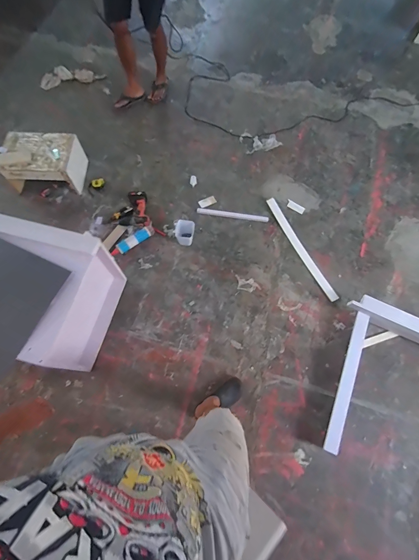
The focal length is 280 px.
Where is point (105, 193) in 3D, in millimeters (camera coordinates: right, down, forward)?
(-761, -634, 2011)

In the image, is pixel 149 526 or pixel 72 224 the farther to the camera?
pixel 72 224

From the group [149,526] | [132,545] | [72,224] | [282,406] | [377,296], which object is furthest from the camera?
[72,224]

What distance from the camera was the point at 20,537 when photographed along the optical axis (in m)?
0.211

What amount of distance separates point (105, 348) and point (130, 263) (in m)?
0.531

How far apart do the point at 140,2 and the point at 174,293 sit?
189.8cm

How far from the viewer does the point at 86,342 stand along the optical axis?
1.462m

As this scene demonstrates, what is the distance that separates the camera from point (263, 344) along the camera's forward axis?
157.6 cm

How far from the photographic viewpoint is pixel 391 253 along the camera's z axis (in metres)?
1.855

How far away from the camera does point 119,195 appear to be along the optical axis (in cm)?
198.8

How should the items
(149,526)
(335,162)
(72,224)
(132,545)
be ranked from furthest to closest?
(335,162), (72,224), (149,526), (132,545)

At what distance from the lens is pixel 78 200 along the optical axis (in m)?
2.002

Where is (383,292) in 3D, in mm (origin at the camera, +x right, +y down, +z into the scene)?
(1094, 77, 1729)

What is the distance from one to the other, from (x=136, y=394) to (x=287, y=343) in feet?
2.889

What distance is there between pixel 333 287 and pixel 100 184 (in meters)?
1.749

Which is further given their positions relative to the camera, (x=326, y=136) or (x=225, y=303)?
(x=326, y=136)

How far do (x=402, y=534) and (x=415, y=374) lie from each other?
0.758 meters

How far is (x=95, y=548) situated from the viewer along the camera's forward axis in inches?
9.52

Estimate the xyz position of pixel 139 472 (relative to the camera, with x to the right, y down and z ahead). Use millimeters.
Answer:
(-98, 268, 383)

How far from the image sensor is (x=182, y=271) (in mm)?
1735

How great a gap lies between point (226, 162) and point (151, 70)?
982 mm

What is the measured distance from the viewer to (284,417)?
4.853ft

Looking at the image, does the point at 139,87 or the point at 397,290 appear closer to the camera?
the point at 397,290
